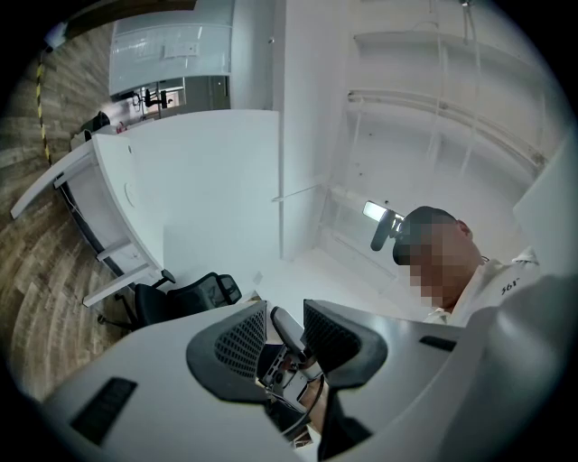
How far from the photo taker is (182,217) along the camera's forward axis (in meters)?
1.159

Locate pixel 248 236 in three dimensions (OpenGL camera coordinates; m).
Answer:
(-0.558, -0.069, -1.857)

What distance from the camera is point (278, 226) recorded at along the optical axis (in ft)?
7.079

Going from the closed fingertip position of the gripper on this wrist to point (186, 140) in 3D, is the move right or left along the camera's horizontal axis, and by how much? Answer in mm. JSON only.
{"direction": "left", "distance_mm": 867}

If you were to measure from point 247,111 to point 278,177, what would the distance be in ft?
2.762

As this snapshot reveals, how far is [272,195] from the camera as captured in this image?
1.765 m

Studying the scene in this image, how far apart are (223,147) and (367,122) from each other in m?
2.116

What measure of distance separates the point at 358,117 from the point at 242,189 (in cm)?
192.7

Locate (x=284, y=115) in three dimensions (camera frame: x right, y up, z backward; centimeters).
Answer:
(-4.2, 127.3, -121.2)

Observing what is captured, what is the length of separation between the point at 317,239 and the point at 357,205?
3.969ft

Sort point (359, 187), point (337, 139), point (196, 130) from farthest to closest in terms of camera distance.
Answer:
point (359, 187) > point (337, 139) > point (196, 130)

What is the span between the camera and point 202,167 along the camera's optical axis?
1069mm

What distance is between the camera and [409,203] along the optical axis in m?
1.630

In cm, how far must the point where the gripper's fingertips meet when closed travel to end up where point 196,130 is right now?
142.7

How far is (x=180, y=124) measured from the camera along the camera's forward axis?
0.750m

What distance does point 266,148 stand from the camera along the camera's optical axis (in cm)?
137.5

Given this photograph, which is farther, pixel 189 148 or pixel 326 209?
pixel 326 209

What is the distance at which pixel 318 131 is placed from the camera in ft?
5.274

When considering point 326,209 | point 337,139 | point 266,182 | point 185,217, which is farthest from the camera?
point 326,209

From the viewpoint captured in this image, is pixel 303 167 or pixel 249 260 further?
pixel 249 260

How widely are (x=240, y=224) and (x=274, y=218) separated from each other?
0.524 metres

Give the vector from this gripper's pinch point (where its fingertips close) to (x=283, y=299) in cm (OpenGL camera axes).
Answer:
(-10.6, -111.5, -211.0)

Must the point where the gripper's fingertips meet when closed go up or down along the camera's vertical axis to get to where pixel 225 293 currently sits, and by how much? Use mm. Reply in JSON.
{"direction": "down", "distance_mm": 644}

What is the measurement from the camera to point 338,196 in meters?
2.345

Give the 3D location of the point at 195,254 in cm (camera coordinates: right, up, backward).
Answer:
(-111.0, -26.3, -143.0)

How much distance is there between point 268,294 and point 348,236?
1.832 m
